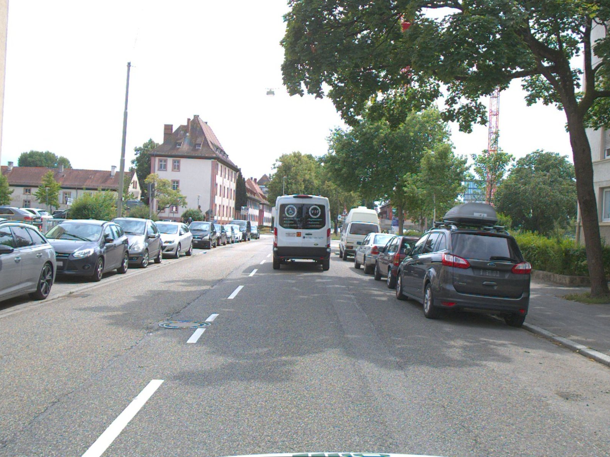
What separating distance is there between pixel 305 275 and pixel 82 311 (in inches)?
374

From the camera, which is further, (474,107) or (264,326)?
(474,107)

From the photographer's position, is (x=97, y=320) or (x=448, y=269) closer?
(x=97, y=320)

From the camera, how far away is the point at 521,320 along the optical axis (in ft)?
35.7

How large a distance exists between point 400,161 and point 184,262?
2299cm

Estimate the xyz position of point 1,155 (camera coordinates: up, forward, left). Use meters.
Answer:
(3.17, 27.99, 13.77)

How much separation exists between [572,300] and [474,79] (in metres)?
6.34

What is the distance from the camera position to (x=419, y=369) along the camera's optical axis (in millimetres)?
6824

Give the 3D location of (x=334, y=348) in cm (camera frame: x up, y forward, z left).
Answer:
(-143, 773, -37)

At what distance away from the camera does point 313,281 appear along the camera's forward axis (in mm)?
17173

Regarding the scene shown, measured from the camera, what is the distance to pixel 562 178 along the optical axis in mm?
55597

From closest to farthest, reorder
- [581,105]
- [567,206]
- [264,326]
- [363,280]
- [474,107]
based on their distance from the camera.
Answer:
[264,326] < [581,105] < [363,280] < [474,107] < [567,206]

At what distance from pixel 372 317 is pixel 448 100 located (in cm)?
1158

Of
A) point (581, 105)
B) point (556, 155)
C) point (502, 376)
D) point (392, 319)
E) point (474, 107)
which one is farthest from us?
point (556, 155)

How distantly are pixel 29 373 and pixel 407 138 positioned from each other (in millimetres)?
38031

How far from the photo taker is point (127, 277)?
17807mm

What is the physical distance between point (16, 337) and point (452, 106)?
1586 centimetres

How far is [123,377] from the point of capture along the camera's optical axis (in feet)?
20.1

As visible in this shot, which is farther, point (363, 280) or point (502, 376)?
point (363, 280)

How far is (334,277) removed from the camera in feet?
60.9

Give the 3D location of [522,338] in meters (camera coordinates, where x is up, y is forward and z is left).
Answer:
(-1.65, 9.63, -3.40)

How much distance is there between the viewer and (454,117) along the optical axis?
19871 millimetres

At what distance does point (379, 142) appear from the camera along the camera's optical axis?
42.1 meters
